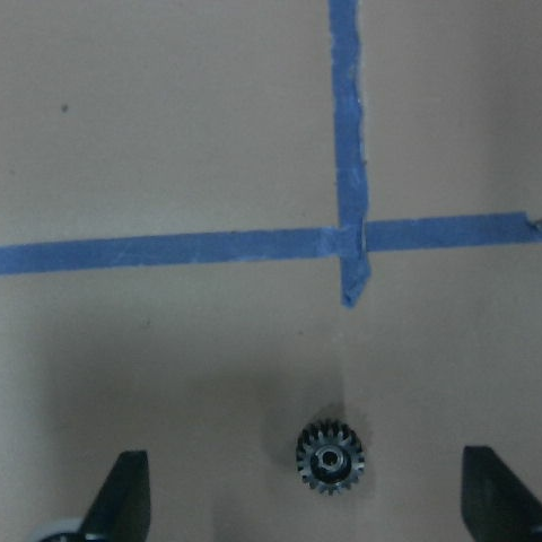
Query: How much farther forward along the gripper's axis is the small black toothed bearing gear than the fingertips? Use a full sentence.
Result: The gripper's remaining advance to be level with the small black toothed bearing gear is 12 millimeters.
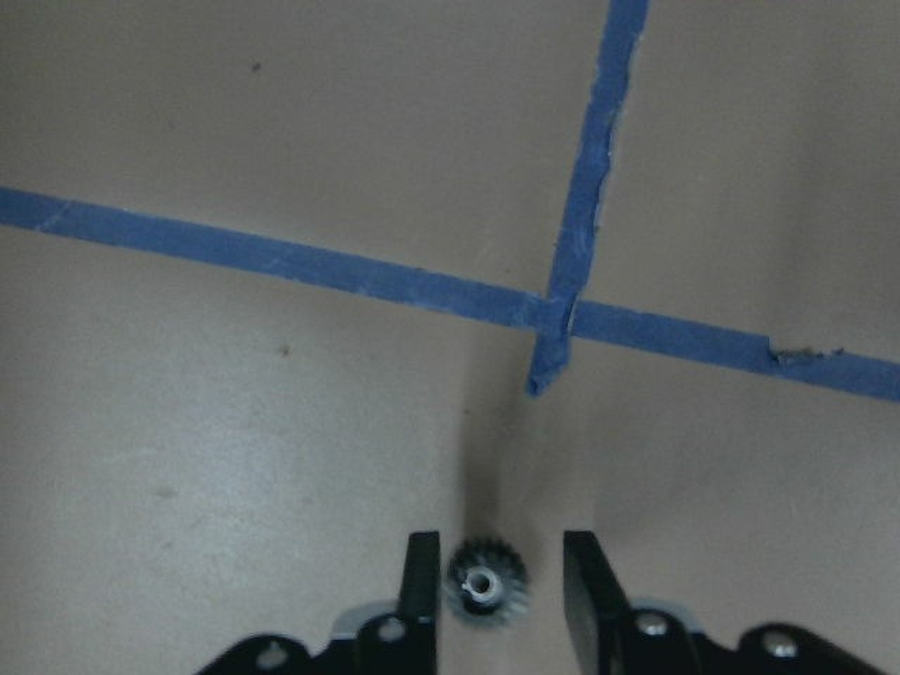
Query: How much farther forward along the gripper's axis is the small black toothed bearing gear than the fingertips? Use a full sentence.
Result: The gripper's remaining advance to be level with the small black toothed bearing gear is 16 millimeters.
